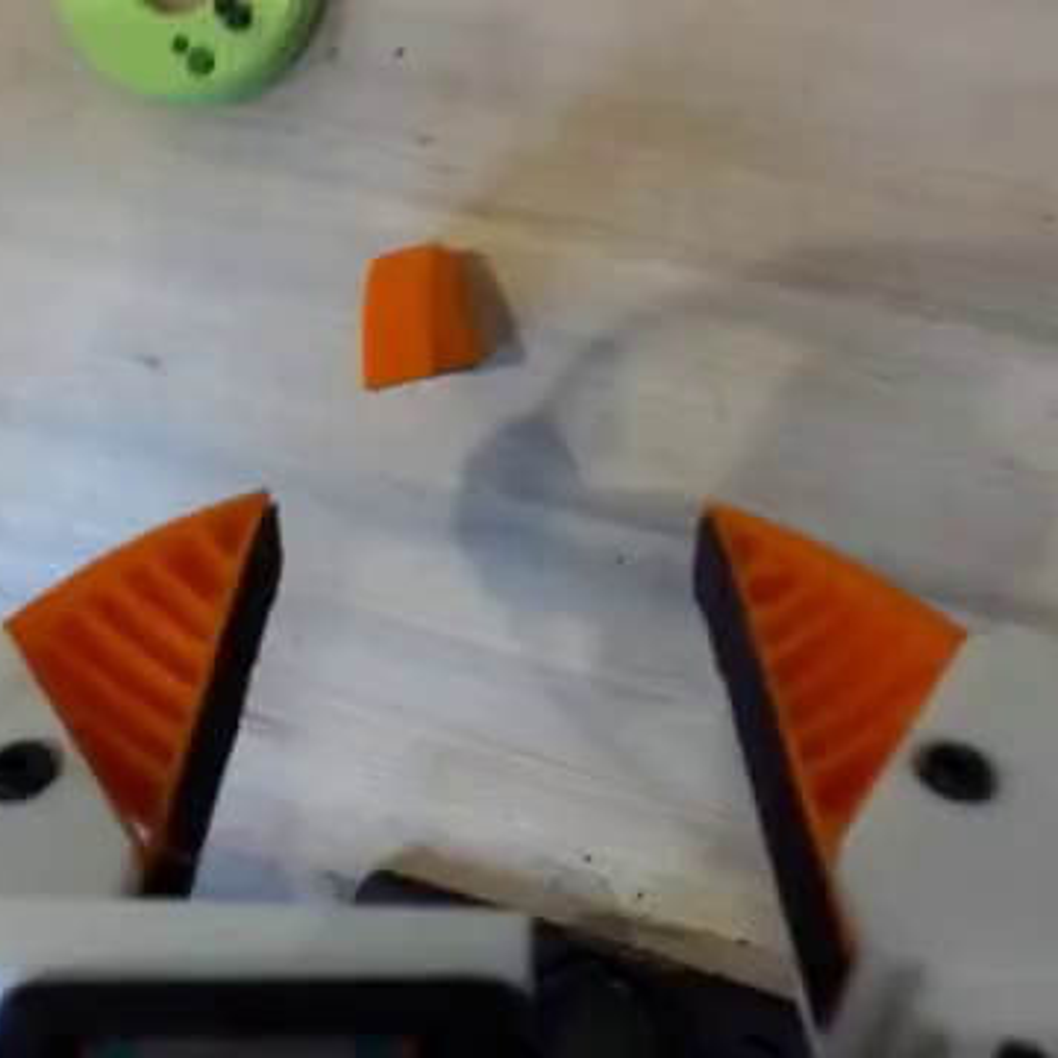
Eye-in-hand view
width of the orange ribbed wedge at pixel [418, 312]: 0.035 metres
